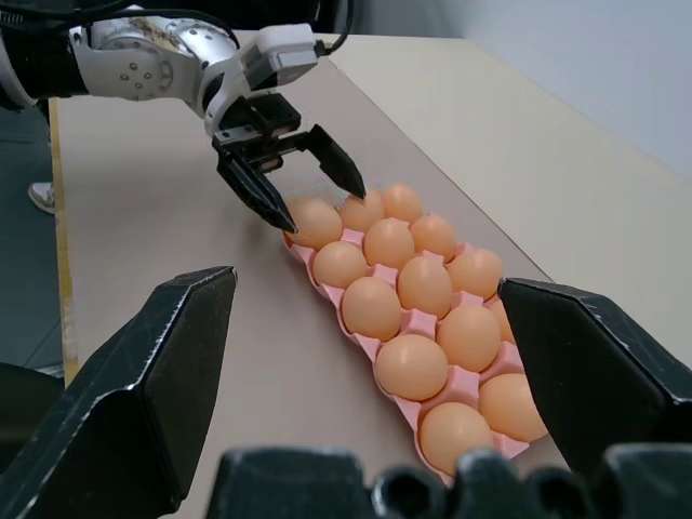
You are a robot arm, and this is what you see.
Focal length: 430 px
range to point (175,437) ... 6.5 cm.
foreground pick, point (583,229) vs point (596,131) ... Point (583,229).
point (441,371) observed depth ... 25.4 cm.
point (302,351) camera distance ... 29.3 cm.
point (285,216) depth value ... 29.8 cm.
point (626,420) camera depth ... 6.3 cm.
